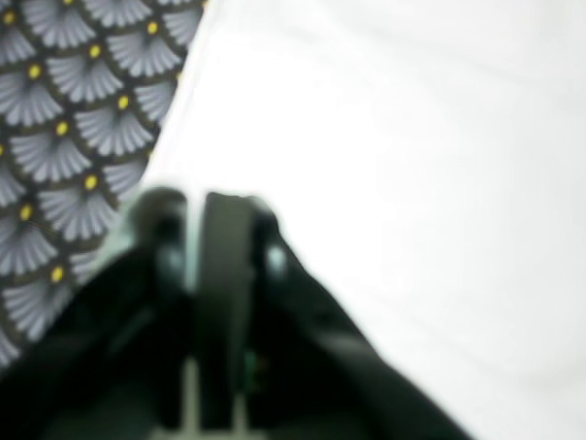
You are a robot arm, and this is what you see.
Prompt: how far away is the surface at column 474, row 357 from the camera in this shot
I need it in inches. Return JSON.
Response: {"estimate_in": 9.0}

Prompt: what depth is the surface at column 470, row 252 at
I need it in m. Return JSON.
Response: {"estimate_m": 0.244}

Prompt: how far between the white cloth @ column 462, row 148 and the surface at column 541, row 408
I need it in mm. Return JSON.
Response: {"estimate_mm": 111}

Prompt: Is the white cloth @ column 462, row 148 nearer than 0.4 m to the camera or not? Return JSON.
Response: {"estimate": true}

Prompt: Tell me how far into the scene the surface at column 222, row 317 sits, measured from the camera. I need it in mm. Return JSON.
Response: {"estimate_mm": 100}

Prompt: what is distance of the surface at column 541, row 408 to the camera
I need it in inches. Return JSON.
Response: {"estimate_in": 8.9}

